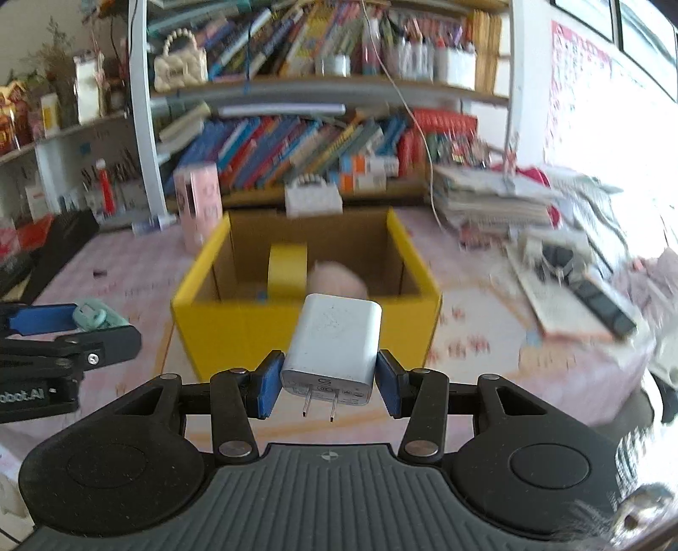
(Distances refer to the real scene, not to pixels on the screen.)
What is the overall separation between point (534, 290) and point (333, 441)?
40.7 cm

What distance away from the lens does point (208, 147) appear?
27.76 inches

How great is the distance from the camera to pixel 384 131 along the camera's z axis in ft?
2.479

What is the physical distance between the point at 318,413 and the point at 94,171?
0.979m

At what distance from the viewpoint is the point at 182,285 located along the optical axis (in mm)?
274

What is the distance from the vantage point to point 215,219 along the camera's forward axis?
544 mm

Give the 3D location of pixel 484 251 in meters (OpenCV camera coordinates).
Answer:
(0.311, -0.060, 0.573)

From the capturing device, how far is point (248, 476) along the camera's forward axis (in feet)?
0.159

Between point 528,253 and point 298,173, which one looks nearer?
point 528,253

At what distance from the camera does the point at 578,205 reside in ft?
2.901

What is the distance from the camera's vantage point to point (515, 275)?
19.61 inches

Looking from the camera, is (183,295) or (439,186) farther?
(439,186)

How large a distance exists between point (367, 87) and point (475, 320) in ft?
2.008

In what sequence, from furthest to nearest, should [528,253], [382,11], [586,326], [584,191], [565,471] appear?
[584,191] → [382,11] → [528,253] → [586,326] → [565,471]

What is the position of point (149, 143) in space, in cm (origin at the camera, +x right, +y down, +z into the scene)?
(-40.9, -31.8, 59.1)

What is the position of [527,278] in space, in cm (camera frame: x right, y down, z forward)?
(35.1, -0.6, 47.7)

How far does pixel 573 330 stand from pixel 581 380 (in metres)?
0.093

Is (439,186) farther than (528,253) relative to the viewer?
Yes

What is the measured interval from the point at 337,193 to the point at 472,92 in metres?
0.449

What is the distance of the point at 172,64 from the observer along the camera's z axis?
1.674 ft

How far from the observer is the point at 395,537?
0.035 metres

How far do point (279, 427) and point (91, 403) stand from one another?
0.231 metres

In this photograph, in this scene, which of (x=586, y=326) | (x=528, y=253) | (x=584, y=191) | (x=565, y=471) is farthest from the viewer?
(x=584, y=191)
